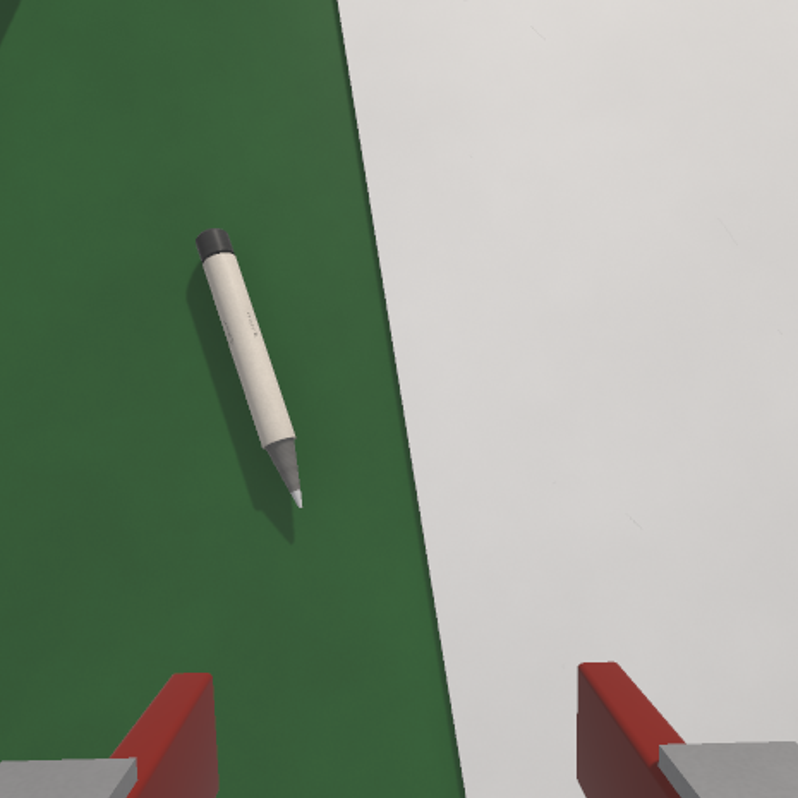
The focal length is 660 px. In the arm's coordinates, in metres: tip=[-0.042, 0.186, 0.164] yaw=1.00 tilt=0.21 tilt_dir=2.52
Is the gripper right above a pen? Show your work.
Pen: at (249, 354)
Going straight down, the gripper lands at: (391, 656)
Error right in the image ≈ -0.039 m
Error up in the image ≈ 0.089 m
Image right, in the arm's axes = (cos(yaw), sin(yaw)) = (cos(1.00), sin(1.00)) = (0.540, 0.841)
Image up, in the arm's axes = (-sin(yaw), cos(yaw)) = (-0.841, 0.540)
Move = error right × image right + error up × image up = -0.039 × (0.540, 0.841) + 0.089 × (-0.841, 0.540) = (-0.096, 0.015) m
Goal = tip + move = (-0.042, 0.186) + (-0.096, 0.015) = (-0.138, 0.201) m
Distance to move = √((-0.096)² + 0.015²) = 0.097 m
Lined up (within 0.02 m)? 0.097 ≥ 0.02, so no
